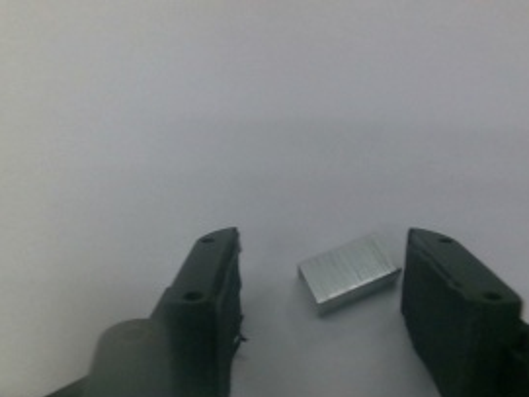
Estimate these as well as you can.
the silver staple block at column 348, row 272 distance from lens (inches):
4
